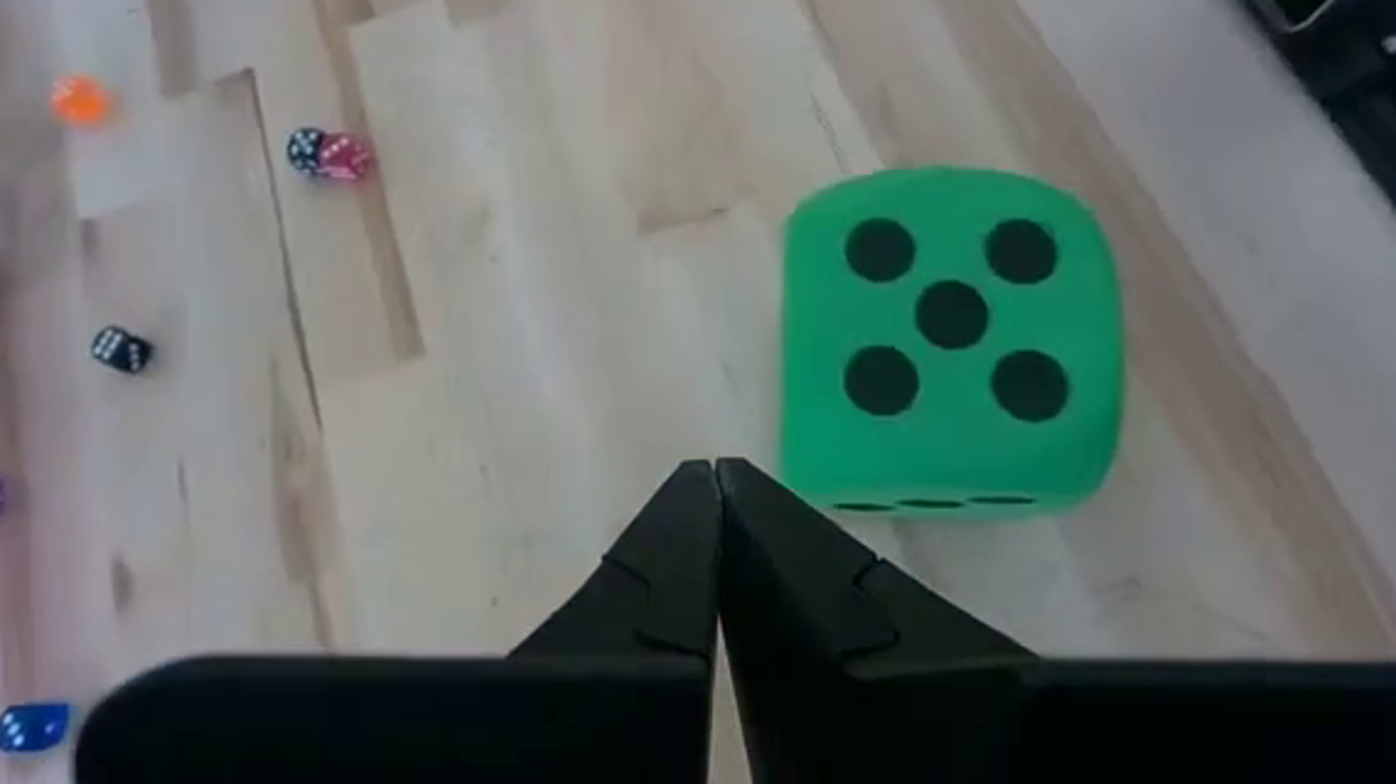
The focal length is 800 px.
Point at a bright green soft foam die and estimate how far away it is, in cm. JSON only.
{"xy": [949, 271], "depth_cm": 18.6}
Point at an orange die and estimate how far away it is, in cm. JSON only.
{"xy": [82, 99], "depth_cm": 33.9}
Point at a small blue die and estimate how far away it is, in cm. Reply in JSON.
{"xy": [33, 723], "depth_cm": 25.8}
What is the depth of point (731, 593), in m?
0.089
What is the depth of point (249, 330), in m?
0.301
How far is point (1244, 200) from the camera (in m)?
0.261
